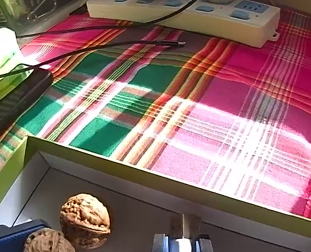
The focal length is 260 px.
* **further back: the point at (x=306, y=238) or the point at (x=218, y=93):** the point at (x=218, y=93)
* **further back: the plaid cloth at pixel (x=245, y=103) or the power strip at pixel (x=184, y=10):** the power strip
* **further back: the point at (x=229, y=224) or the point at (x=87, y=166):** the point at (x=87, y=166)
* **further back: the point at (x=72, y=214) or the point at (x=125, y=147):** the point at (x=125, y=147)
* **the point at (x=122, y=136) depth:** 18.8 cm
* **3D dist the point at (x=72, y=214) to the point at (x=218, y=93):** 14.1 cm
